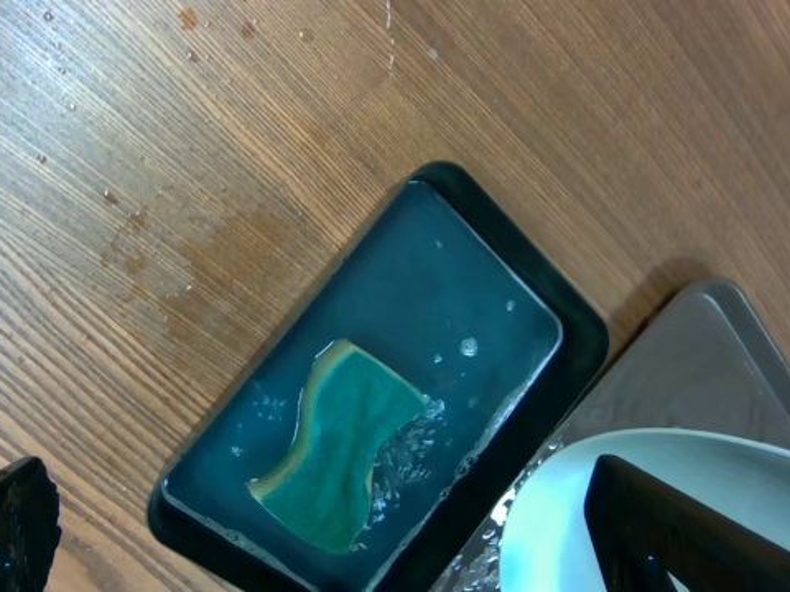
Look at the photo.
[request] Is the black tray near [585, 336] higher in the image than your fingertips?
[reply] Yes
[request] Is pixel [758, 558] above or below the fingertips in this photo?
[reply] Below
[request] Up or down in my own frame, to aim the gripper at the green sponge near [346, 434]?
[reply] Down
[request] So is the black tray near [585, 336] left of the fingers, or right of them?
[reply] Right
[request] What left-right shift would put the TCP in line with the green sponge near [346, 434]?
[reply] Right: 1.6 centimeters
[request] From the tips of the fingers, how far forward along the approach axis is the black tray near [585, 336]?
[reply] 26.8 centimeters
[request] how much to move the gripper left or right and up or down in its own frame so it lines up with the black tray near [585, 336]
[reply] Right: 19.3 centimeters, then down: 12.6 centimeters
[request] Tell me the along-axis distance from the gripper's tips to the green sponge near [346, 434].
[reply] 20.6 centimeters
